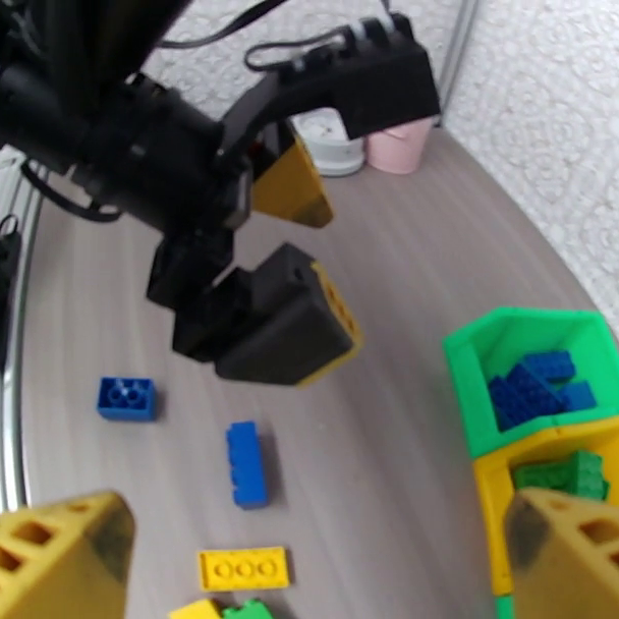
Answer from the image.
Looking at this wrist-camera photo, should the end effector go up or down to be pointed right at the yellow lego at <258, 568>?
Answer: down
Left or right of the claw is the yellow lego at <258, 568>?
Answer: left
How far from the camera would you say the yellow lego at <258, 568> is? (in inches) Leave out the unit.
Answer: 10.4
